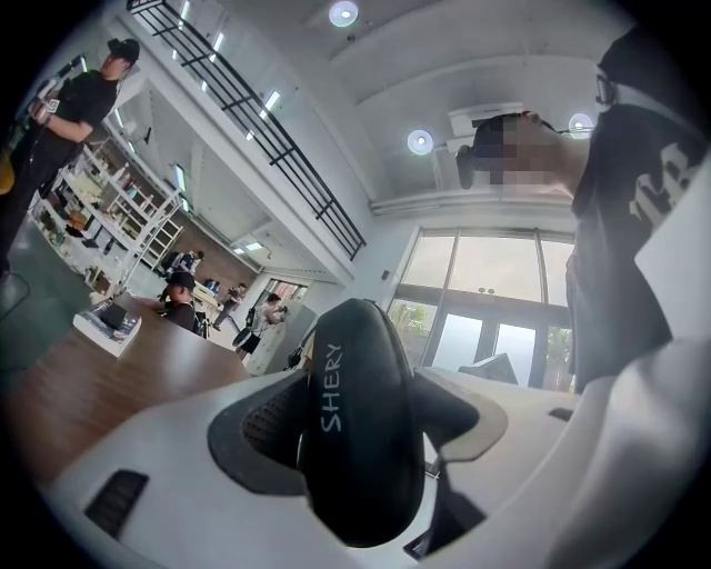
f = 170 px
The surface at x=487, y=340 lies at roughly one hundred ninety-seven centimetres from the camera.
Between the surface at x=502, y=206 and the surface at x=483, y=333, the distance is two hundred sixty-one centimetres.
The range from the camera to the surface at x=502, y=206 is two hundred fifty-eight centimetres.
